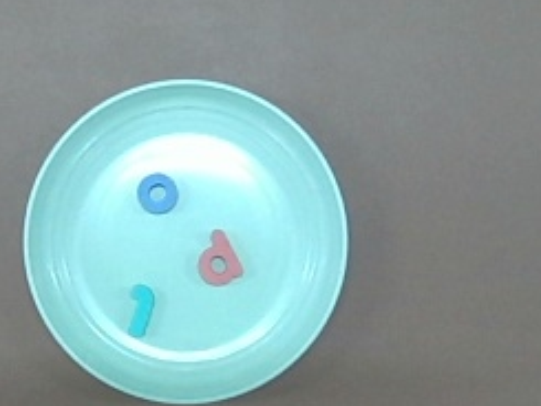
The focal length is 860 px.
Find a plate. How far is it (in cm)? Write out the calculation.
Pixel: (186, 237)
Endpoints: (25, 241), (347, 241)
Size in pixels = 347 - 25 = 322 px
Actual size ≈ 19.6 cm
Depth = focal length · actual size / size in pixels = 860 · 19.6 / 322 = 52.3 cm
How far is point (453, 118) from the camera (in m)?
0.533
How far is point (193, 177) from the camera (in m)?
0.536
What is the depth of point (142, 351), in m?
0.547
